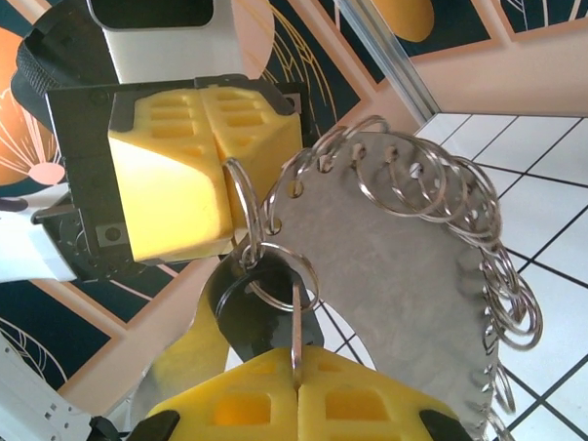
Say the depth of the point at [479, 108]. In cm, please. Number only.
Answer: 66.7
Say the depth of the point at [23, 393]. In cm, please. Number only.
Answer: 40.9
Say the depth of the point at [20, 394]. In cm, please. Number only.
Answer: 40.7
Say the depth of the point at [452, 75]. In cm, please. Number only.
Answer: 66.6
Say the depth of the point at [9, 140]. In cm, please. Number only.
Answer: 63.9
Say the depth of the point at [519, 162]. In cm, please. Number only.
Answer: 49.6
